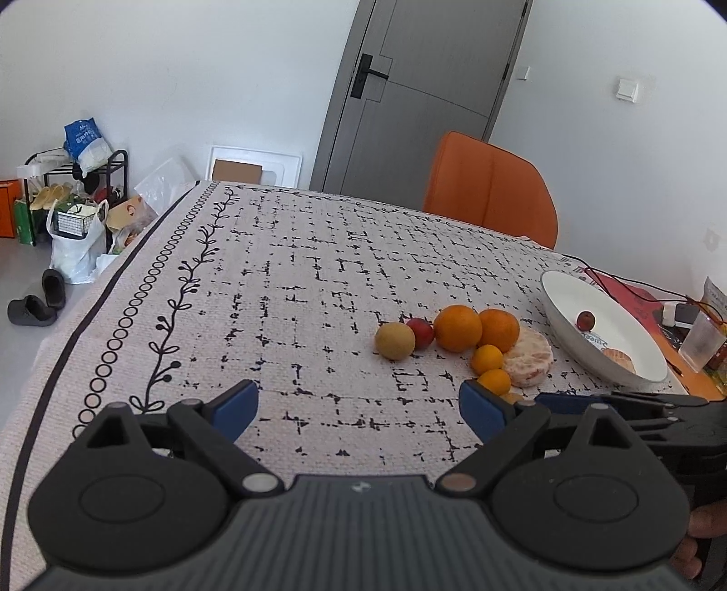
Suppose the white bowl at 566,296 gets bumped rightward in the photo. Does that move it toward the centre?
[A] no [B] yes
A

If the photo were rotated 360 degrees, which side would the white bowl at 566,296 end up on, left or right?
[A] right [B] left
A

